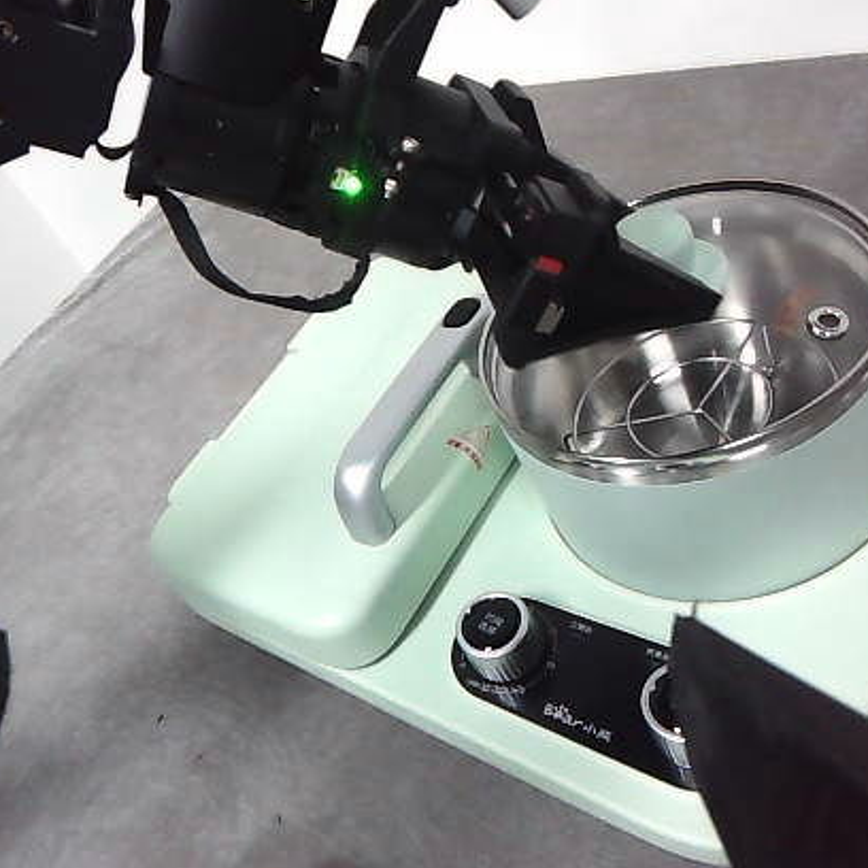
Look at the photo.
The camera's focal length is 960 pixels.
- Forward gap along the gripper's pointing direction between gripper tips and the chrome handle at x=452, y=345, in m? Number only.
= 0.336
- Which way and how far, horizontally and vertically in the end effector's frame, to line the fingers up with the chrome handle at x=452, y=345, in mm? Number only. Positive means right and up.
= [54, -59]
